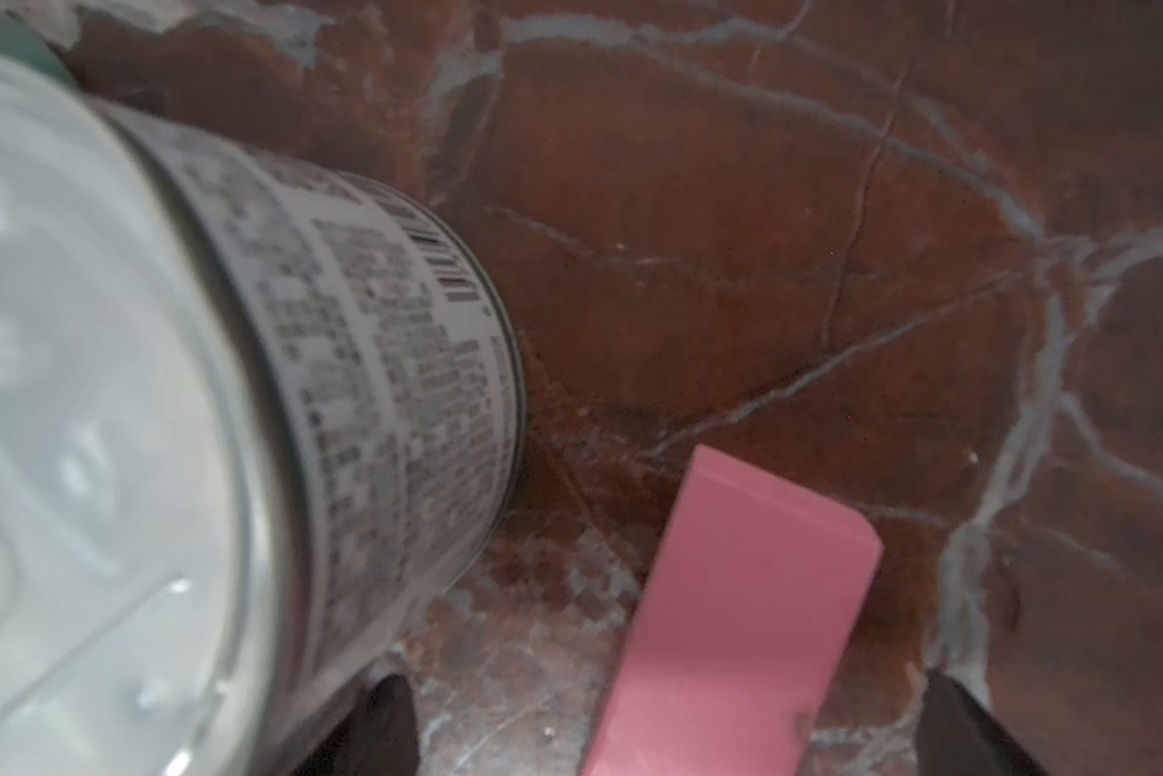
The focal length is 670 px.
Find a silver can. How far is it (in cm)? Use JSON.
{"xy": [129, 397], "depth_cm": 5.2}
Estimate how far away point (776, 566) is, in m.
0.095
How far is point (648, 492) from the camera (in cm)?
11.2
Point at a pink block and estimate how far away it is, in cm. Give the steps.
Location: (767, 555)
Endpoints: (623, 657), (809, 728)
Size in pixels = √((809 - 623)² + (728 - 657)²) = 199 px
Real size ≈ 2.8 cm
Depth = focal length × real size / size in pixels = 670 × 2.8 / 199 = 9.4 cm
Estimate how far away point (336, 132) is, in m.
0.115
